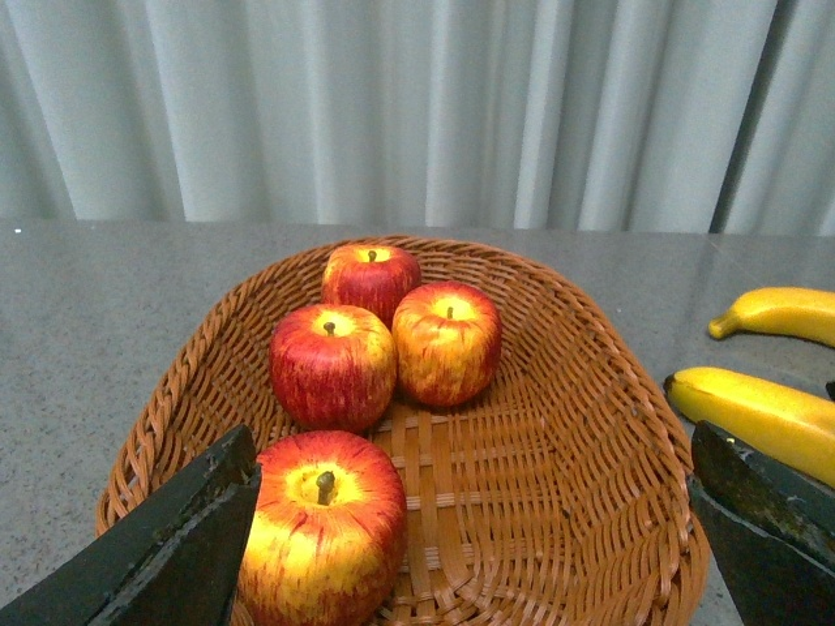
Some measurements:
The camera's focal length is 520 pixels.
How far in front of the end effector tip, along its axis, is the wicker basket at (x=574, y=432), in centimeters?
roughly 13.4 cm
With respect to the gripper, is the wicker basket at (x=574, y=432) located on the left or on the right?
right
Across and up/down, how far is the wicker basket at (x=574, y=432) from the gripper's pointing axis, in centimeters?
7.6 cm right; 12.1 cm down
